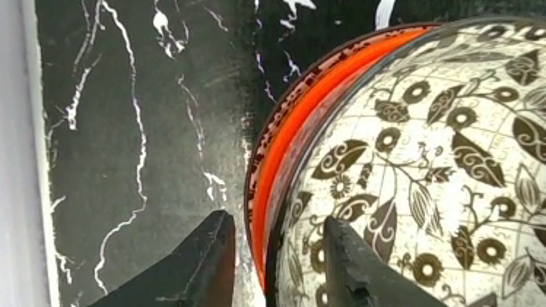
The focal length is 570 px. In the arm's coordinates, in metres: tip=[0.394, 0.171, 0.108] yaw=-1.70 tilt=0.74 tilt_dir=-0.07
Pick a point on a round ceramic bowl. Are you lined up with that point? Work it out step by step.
Round ceramic bowl: pixel (482, 154)
Spot straight below the gripper: (293, 167)
Error right in the picture: about 0.060 m
Error up in the picture: about 0.016 m
Picture right, in the arm's axes = (cos(yaw), sin(yaw)) = (cos(-1.70), sin(-1.70)) = (-0.129, -0.992)
Picture up, in the arm's axes = (-sin(yaw), cos(yaw)) = (0.992, -0.129)
Move = error right * picture right + error up * picture up = 0.060 * (-0.129, -0.992) + 0.016 * (0.992, -0.129) = (0.008, -0.062) m
New position = tip + move = (0.394, 0.171) + (0.008, -0.062) = (0.402, 0.109) m
Distance to move = sqrt(0.008^2 + (-0.062)^2) = 0.063 m
Lined up (within 0.02 m)? 0.063 >= 0.02, so no
